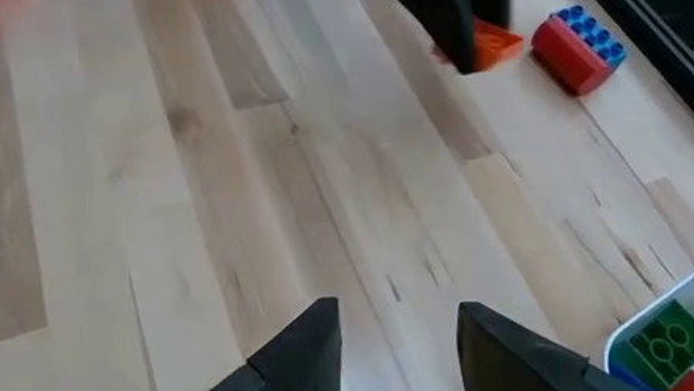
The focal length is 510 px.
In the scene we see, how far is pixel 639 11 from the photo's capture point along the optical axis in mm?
459

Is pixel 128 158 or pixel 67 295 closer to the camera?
pixel 67 295

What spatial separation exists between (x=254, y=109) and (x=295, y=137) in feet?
0.120

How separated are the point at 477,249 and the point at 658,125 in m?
0.209

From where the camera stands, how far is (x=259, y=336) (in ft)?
0.891

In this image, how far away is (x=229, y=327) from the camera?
0.272 metres

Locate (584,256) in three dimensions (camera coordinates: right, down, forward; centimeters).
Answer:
(15.5, 4.0, 32.9)

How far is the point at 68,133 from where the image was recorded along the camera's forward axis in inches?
12.86

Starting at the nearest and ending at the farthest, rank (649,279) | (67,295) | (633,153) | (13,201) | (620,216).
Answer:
(67,295), (13,201), (649,279), (620,216), (633,153)

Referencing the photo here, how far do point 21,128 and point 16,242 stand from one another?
8.2cm

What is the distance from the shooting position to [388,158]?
1.152ft

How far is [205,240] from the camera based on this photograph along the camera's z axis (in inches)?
11.76

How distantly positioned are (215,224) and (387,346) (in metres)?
0.123

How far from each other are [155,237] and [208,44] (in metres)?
0.162

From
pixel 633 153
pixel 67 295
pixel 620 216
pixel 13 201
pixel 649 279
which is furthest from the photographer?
pixel 633 153

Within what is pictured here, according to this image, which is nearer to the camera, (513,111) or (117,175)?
(117,175)

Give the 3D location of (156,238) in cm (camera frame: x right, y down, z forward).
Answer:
(-10.9, 2.5, 29.5)

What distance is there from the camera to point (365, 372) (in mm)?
268

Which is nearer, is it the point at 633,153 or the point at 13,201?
the point at 13,201

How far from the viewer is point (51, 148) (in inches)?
12.53

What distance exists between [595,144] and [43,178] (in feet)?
1.238

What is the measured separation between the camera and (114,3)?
39.5 cm

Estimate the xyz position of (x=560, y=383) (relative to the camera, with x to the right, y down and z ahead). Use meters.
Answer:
(0.029, 0.025, 0.066)
